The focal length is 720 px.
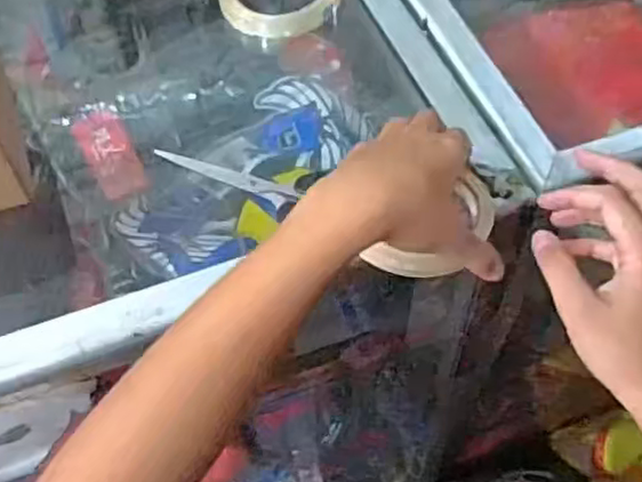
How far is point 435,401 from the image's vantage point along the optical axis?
3.589ft

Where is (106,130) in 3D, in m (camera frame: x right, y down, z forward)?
(-0.190, -0.096, 0.645)

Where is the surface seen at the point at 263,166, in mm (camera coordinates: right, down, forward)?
(-48, -59, 596)

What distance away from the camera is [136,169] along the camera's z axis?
612 millimetres

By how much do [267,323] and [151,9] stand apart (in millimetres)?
506

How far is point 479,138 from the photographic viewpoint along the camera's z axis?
51.3cm

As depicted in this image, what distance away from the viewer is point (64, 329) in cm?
43.2

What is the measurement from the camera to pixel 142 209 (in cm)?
57.5

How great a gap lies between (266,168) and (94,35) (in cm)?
27.9

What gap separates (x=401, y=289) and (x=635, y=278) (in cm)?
75.1

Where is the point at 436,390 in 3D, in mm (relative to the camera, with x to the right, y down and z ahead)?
(177, 231, 1097)

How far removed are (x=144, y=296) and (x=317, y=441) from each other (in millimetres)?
684

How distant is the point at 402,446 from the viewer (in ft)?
3.529

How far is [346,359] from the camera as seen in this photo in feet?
3.587

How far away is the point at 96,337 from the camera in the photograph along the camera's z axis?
43.0 centimetres

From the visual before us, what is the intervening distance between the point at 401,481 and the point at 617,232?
76.9cm

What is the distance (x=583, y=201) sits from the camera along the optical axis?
16.26 inches
